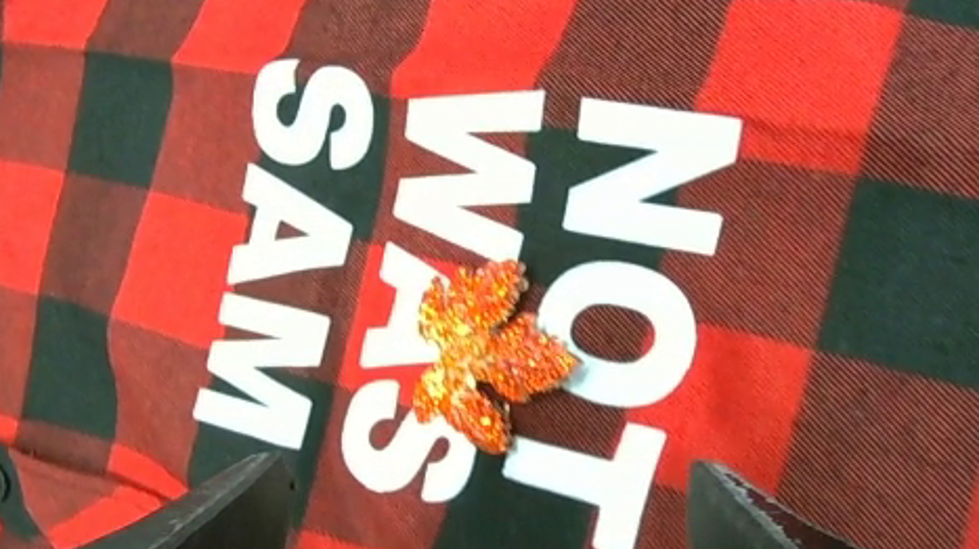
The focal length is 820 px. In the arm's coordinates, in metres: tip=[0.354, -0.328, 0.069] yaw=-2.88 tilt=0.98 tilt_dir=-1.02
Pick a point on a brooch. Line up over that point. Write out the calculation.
Brooch: pixel (487, 346)
Spot straight below the gripper: (570, 463)
Gap right in the picture ≈ -0.020 m
Gap up in the picture ≈ 0.027 m
Picture right, in the arm's axes = (cos(yaw), sin(yaw)) = (cos(-2.88), sin(-2.88)) = (-0.966, -0.259)
Picture up, in the arm's axes = (-sin(yaw), cos(yaw)) = (0.259, -0.966)
Move = gap right * picture right + gap up * picture up = -0.020 * (-0.966, -0.259) + 0.027 * (0.259, -0.966) = (0.026, -0.021) m
New position = tip + move = (0.354, -0.328) + (0.026, -0.021) = (0.380, -0.349) m
Distance to move = sqrt(0.026^2 + (-0.021)^2) = 0.033 m
Lined up before the move (within 0.02 m)? 0.033 >= 0.02, so no
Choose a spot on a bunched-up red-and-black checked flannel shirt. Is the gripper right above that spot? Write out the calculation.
Bunched-up red-and-black checked flannel shirt: pixel (814, 116)
Spot straight below the gripper: (570, 463)
Gap right in the picture ≈ 0.055 m
Gap up in the picture ≈ 0.075 m
Picture right, in the arm's axes = (cos(yaw), sin(yaw)) = (cos(-2.88), sin(-2.88)) = (-0.966, -0.259)
Picture up, in the arm's axes = (-sin(yaw), cos(yaw)) = (0.259, -0.966)
Move = gap right * picture right + gap up * picture up = 0.055 * (-0.966, -0.259) + 0.075 * (0.259, -0.966) = (-0.034, -0.087) m
New position = tip + move = (0.354, -0.328) + (-0.034, -0.087) = (0.320, -0.415) m
Distance to move = sqrt((-0.034)^2 + (-0.087)^2) = 0.093 m
Lined up (within 0.02 m)? 0.093 >= 0.02, so no
